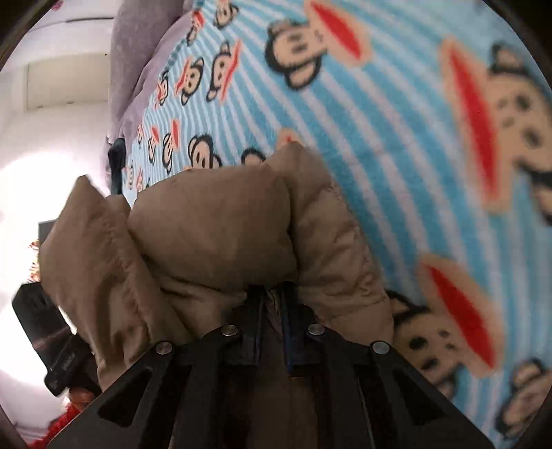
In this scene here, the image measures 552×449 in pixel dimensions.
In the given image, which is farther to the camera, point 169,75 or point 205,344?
point 169,75

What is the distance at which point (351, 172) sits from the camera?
0.106 m

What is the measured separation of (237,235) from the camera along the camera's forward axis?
9.4 centimetres

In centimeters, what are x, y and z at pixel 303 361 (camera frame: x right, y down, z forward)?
(1.2, 4.6, 6.8)

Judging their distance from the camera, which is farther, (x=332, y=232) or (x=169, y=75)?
(x=169, y=75)

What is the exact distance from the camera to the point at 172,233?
0.310 ft

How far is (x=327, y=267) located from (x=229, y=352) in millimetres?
58

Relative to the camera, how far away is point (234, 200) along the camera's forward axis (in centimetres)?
9.5

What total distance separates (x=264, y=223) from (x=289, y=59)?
0.130 metres

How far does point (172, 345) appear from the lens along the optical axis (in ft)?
0.225

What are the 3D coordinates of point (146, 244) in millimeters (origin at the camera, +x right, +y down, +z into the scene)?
(-65, 4, 97)

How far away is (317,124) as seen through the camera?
0.115 metres

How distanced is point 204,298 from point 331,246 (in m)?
0.067

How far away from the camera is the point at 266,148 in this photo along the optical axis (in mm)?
145

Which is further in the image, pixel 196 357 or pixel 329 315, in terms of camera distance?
pixel 329 315

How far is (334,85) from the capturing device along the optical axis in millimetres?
102
